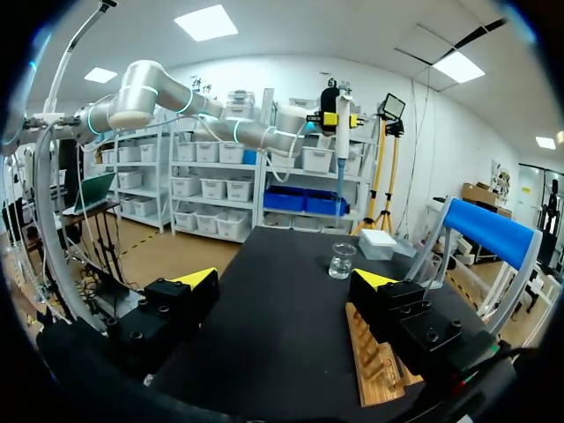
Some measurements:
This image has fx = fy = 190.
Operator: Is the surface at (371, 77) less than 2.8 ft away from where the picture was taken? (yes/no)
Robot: no
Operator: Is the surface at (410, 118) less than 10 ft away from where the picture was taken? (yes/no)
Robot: yes
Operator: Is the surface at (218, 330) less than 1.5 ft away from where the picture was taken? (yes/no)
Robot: yes
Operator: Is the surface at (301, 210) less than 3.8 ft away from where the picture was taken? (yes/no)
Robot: no
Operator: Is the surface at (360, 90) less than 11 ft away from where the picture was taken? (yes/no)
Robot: yes
